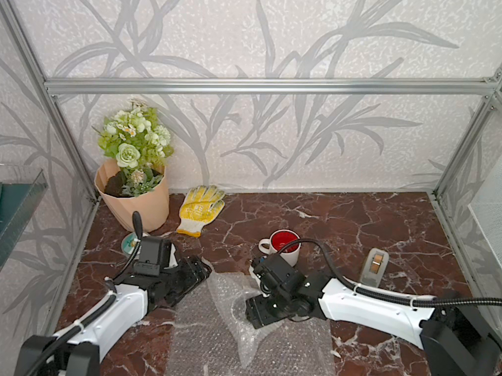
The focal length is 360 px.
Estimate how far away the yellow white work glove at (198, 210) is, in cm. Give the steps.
Physical span ≈ 12.5 cm
Edges: (181, 204), (216, 216)
Span in the image = √((216 - 181)² + (216 - 204)²) = 37 px
Depth = focal length · physical span / span in the image = 360 · 12.5 / 37 = 121.6 cm
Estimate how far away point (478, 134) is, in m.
1.054
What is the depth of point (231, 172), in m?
1.220
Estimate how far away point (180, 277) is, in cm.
79.3
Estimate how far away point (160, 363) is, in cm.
87.1
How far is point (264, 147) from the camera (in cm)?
114.3
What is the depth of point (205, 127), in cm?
108.1
